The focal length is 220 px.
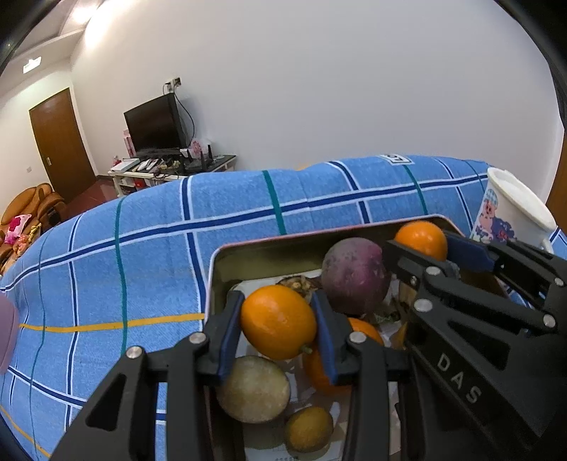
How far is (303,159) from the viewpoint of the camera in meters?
1.183

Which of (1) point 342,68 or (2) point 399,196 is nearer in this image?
(2) point 399,196

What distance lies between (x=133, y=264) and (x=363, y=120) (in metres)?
1.101

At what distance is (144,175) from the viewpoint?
1370 mm

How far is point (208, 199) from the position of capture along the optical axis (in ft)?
0.593

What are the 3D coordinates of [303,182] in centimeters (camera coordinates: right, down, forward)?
(2.3, -5.4, 18.8)

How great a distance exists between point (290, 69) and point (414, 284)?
1192 mm

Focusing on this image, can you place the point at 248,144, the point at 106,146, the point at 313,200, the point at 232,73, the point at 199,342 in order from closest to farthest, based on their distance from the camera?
1. the point at 199,342
2. the point at 313,200
3. the point at 232,73
4. the point at 248,144
5. the point at 106,146

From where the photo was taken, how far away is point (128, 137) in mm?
1596

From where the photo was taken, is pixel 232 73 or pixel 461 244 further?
pixel 232 73

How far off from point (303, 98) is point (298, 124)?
0.511ft

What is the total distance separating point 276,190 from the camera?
0.609 feet

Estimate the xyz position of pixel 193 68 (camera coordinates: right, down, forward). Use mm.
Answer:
(-568, -1178, 1025)

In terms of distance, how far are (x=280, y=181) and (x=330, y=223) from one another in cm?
5.8

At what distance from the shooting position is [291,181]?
18.9cm

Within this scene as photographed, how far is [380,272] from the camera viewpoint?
4.78 inches

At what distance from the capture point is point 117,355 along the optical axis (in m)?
0.125

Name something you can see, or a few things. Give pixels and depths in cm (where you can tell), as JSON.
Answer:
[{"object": "orange", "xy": [278, 321], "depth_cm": 9.1}, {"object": "white mug", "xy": [510, 212]}, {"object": "purple round fruit", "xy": [354, 277], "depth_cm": 12.2}, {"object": "pale round fruit", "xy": [253, 388], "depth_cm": 8.5}, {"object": "small yellow fruit", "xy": [308, 428]}, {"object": "metal tin", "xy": [269, 244], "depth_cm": 14.7}]
